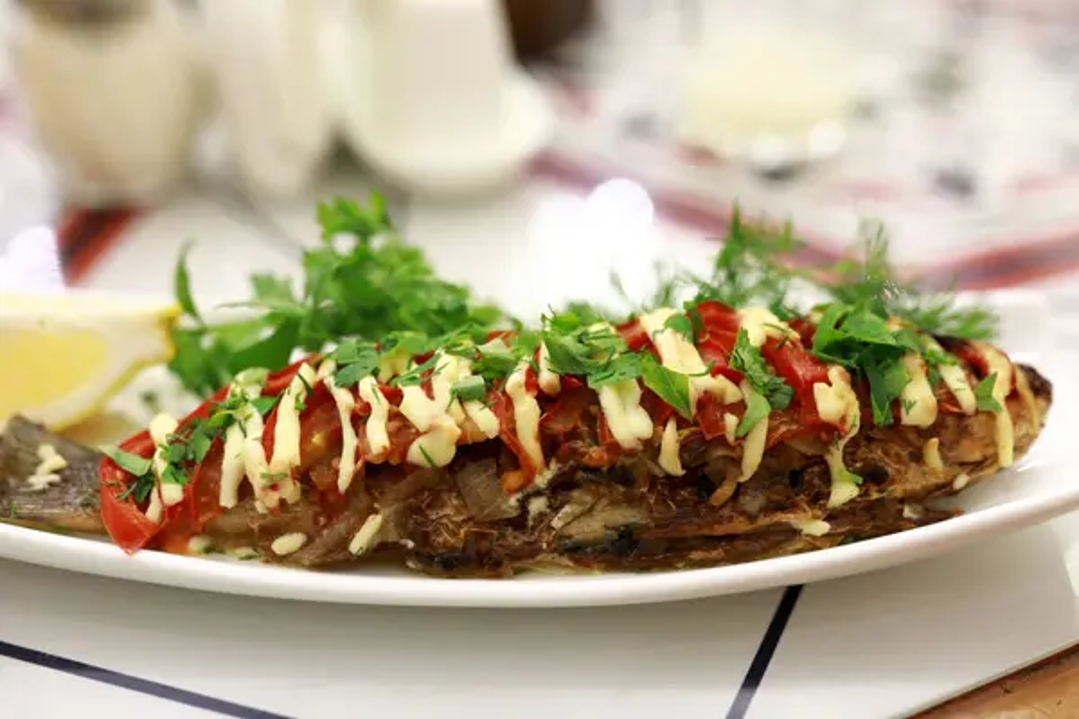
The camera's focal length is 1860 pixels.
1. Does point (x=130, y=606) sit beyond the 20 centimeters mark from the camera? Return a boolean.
True
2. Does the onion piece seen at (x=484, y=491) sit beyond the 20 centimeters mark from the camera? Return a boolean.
True
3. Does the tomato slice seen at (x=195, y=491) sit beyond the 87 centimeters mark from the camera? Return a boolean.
False
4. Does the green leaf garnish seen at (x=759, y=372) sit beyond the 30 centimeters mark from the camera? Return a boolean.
True
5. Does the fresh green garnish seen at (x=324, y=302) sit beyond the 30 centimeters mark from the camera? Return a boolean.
True
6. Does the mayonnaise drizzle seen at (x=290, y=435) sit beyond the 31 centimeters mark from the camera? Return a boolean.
True
